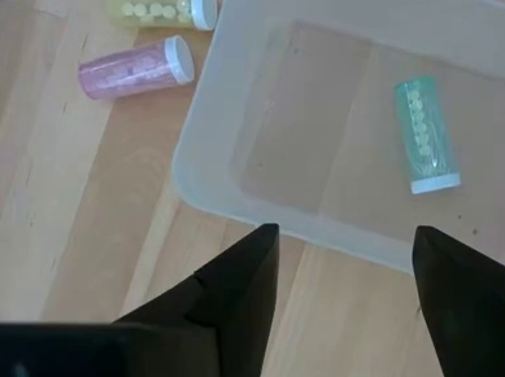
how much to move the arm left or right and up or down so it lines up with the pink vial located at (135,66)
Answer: 11.2 cm left, 3.1 cm up
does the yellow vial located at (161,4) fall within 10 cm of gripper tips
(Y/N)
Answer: N
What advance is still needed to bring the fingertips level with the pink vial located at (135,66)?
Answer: about 15.2 cm
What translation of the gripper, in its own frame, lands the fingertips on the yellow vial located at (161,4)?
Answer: 9.9 cm left, 6.5 cm up, 17.1 cm forward
